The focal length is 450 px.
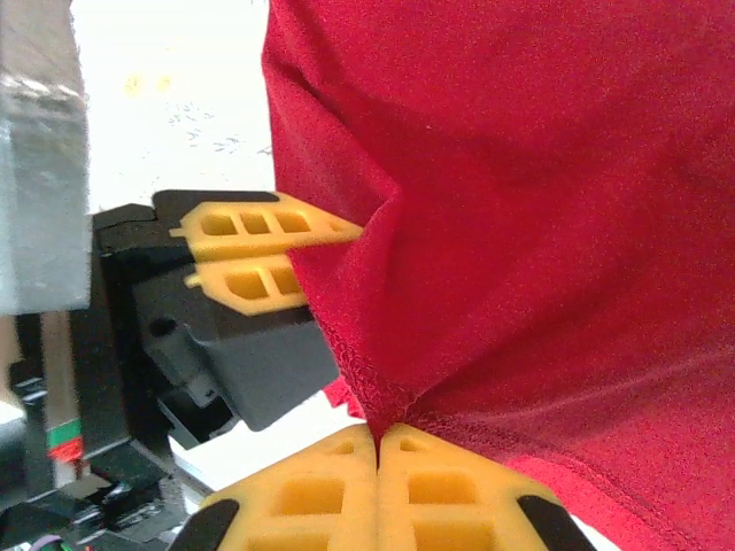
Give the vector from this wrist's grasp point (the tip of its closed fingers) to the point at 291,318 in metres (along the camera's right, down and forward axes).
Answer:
(-0.021, -0.025, 0.020)

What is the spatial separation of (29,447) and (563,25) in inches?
11.54

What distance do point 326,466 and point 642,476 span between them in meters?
0.19

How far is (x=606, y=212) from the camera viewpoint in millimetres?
221

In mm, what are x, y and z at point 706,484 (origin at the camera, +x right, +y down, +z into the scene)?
(143, 89, 189)

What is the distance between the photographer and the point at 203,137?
365mm

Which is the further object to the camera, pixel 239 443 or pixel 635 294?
pixel 239 443

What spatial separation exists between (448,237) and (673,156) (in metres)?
0.12

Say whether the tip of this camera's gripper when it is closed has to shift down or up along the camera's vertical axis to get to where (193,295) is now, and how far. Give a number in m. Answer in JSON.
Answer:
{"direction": "up", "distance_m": 0.031}

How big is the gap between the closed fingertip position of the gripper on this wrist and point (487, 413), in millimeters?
130

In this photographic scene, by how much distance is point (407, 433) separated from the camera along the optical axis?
8.4 centimetres

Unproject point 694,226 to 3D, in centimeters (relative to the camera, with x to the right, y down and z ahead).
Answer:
(15.3, -2.3, 21.0)

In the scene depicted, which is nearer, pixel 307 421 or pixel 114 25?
pixel 307 421

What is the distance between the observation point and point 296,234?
0.477ft

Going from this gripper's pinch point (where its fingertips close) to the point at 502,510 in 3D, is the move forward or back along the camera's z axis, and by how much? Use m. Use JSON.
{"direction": "back", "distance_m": 0.033}

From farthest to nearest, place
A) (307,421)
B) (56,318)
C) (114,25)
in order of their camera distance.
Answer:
(114,25)
(307,421)
(56,318)

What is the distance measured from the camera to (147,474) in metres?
0.10

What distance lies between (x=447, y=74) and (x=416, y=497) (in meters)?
0.26

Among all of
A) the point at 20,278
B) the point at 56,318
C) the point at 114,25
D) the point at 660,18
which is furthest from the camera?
the point at 114,25

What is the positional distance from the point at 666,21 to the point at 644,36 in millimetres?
11

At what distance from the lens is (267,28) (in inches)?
13.41

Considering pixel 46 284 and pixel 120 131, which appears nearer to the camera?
pixel 46 284

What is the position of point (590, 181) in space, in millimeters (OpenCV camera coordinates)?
(113, -48, 229)

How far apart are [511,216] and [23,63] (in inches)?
8.51

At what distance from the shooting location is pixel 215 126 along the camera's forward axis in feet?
1.19

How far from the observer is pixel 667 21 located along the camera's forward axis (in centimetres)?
22.8

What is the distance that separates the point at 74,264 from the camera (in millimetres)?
79
